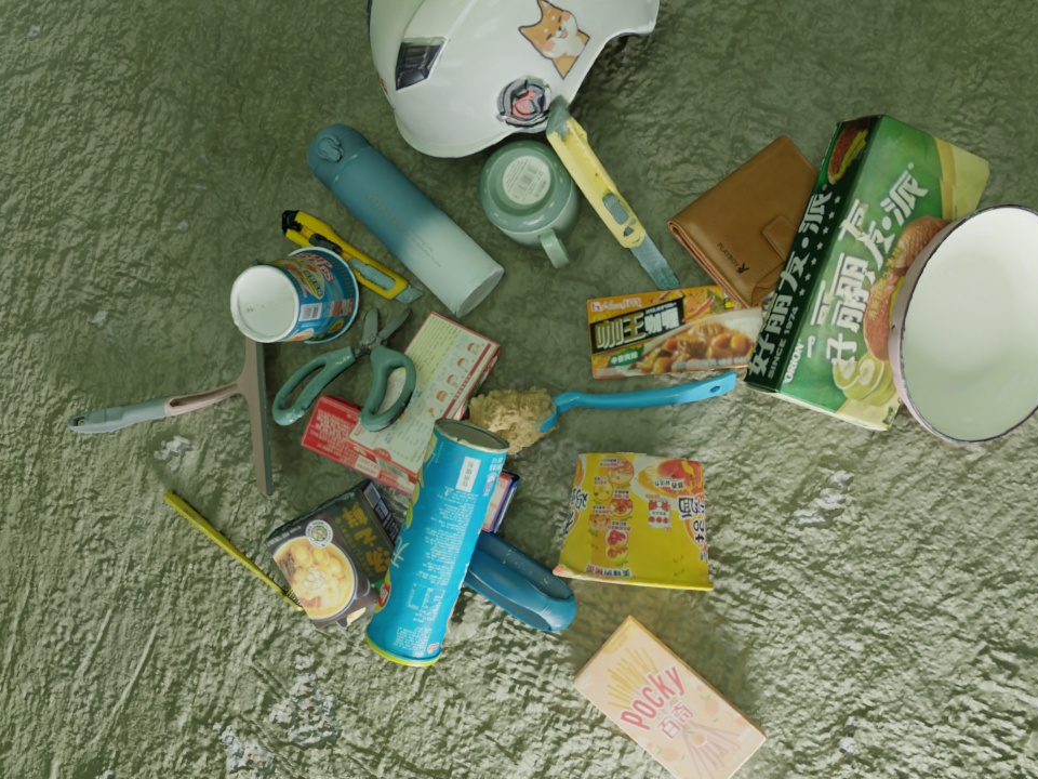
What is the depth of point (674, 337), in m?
0.891
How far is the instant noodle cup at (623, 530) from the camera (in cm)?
86.6
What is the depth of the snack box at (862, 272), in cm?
82.9
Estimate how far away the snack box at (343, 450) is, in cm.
95.2
